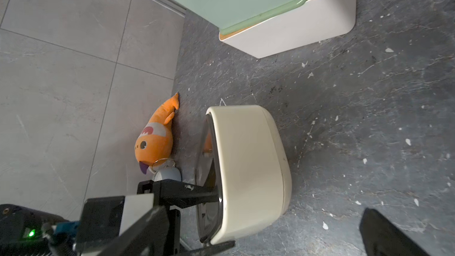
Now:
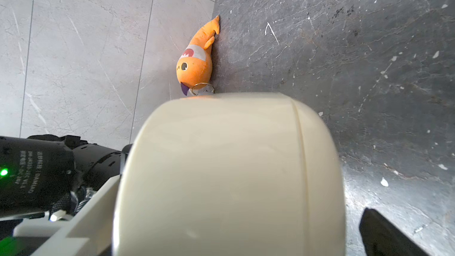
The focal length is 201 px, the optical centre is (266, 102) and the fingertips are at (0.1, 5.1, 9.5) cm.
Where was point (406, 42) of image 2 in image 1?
[318, 110]
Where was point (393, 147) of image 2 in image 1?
[325, 193]
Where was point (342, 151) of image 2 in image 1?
[291, 205]
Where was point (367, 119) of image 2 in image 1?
[304, 173]
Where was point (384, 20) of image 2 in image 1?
[302, 95]
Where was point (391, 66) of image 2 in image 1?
[313, 128]
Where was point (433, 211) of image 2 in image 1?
[360, 243]
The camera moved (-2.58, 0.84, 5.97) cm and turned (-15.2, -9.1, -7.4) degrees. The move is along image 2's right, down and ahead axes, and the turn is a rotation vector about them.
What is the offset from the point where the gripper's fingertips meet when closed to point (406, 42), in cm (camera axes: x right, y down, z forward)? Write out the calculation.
In image 1: (318, 110)
Lens distortion: small
With the camera's turn undone = (318, 110) rotated by (15.2, 9.1, 7.4) degrees = (357, 64)
Disparity in x = 357 − 406 = -49 px
Pixels from centre = 357 − 266 = 91 px
Depth = (focal length × move right − pixels from centre × move ahead) / disparity = (201 × (-2.58) − 91 × 5.97) / (-49) = (-518.58 − 543.27) / (-49) = -1061.85 / (-49) = 21.7 cm
Right of the camera ≈ 15.2 cm
Down from the camera ≈ -6.1 cm
Offset = (right, down, depth) − fingertips = (15.2, -6.1, 21.7) − (0.1, 5.1, 9.5) = (15.1, -11.2, 12.2) cm
Between the fingers? no
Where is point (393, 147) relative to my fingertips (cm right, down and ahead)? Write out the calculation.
In image 1: (325, 193)
Lens distortion: small
With the camera's turn undone = (325, 193) rotated by (15.2, 9.1, 7.4) degrees = (346, 146)
Disparity in x = 346 − 393 = -47 px
Pixels from centre = 346 − 266 = 80 px
Depth = (focal length × move right − pixels from centre × move ahead) / disparity = (201 × (-2.58) − 80 × 5.97) / (-47) = (-518.58 − 477.6) / (-47) = -996.18 / (-47) = 21.2 cm
Right of the camera ≈ 13.4 cm
Down from the camera ≈ 4.4 cm
Offset = (right, down, depth) − fingertips = (13.4, 4.4, 21.2) − (0.1, 5.1, 9.5) = (13.3, -0.7, 11.7) cm
Between the fingers? no
